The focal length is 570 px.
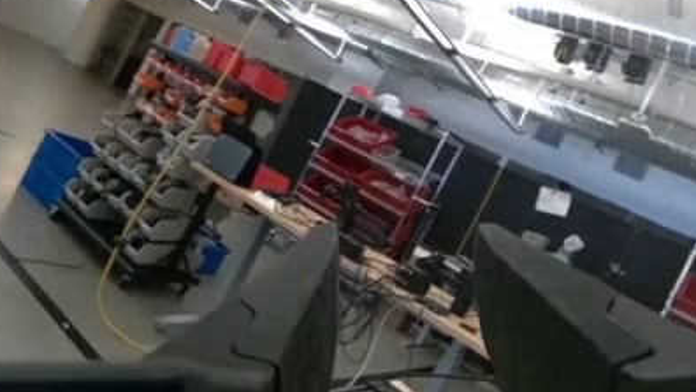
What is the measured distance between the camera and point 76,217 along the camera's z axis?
3.392 meters

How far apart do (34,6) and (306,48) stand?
101.32 inches

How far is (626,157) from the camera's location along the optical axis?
4.505 meters

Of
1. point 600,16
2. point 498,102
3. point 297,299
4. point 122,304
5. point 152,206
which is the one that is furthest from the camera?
point 498,102

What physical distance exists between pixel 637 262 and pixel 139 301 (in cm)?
308.7

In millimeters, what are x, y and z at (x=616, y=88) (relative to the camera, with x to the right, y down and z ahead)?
(2050, -818, 4248)

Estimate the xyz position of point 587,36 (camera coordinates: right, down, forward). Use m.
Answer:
(1.689, -1.124, 3.889)

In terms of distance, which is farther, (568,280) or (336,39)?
(336,39)

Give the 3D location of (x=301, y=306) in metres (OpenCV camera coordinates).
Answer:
(-0.006, 0.014, 0.074)

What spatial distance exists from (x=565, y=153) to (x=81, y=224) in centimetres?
364.4

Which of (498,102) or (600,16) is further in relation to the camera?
(498,102)

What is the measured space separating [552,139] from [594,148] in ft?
1.115

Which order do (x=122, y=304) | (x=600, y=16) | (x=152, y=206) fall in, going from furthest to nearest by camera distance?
(x=600, y=16) > (x=152, y=206) > (x=122, y=304)

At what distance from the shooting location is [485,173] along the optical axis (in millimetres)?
4350

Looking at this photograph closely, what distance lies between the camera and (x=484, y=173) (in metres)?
4.353

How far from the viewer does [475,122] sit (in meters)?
4.978

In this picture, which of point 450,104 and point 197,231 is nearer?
point 197,231

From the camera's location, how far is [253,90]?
3.159 m

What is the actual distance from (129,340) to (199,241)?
0.919 meters

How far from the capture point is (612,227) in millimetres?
3892

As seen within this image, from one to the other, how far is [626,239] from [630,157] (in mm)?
979

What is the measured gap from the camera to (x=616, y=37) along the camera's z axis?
377.1cm

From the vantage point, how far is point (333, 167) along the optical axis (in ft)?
14.940
